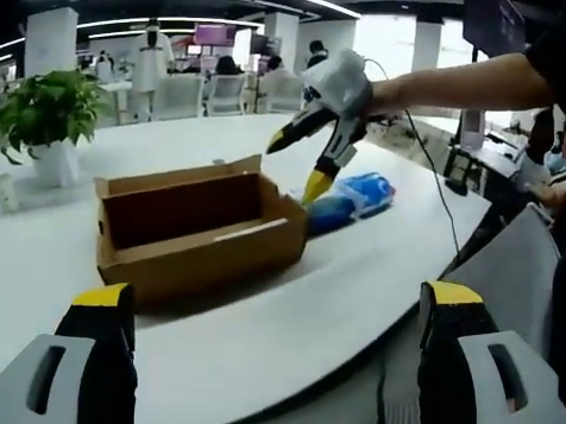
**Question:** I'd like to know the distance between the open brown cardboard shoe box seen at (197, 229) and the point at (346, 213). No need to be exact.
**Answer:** 285 mm

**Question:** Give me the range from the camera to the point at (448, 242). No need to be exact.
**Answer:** 467 mm

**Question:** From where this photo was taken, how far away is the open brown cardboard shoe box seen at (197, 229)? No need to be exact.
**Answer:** 436 mm

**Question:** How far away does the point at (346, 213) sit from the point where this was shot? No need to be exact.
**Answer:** 491 mm

